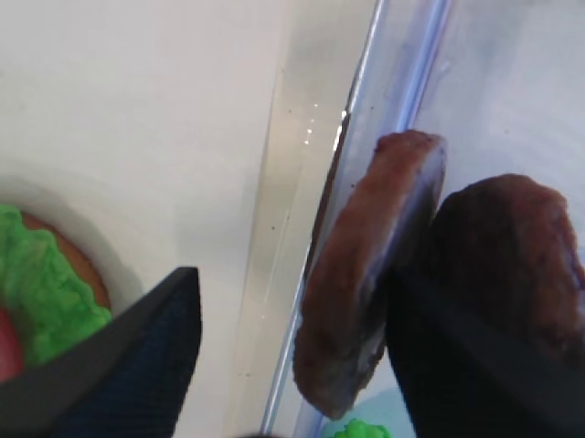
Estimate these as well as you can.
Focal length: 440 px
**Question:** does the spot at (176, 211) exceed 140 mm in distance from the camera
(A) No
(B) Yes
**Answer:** B

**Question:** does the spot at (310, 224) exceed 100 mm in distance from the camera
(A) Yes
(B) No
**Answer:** A

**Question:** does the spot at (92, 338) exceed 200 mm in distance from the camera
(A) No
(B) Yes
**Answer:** A

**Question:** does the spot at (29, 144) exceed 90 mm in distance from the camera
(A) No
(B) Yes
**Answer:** B

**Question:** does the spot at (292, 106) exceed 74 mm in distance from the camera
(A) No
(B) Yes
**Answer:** B

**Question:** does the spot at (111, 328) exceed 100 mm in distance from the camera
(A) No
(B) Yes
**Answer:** A

